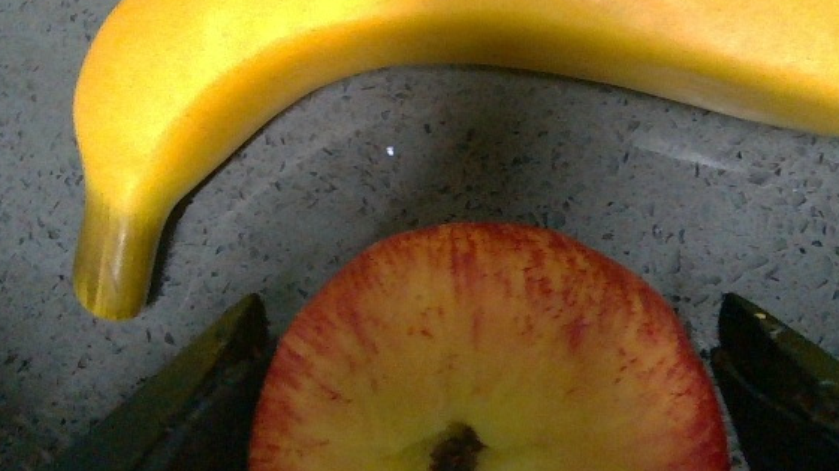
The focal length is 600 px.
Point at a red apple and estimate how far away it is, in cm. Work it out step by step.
Position in the image: (488, 407)
Edges: (268, 375), (706, 375)
Span in pixels = 706 − 268 = 438 px
Physical span ≈ 5.5 cm
Distance from the camera = focal length × physical span / span in pixels = 600 × 5.5 / 438 = 7.5 cm
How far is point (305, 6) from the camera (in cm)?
11.8
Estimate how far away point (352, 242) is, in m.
0.141
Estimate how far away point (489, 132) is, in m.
0.141
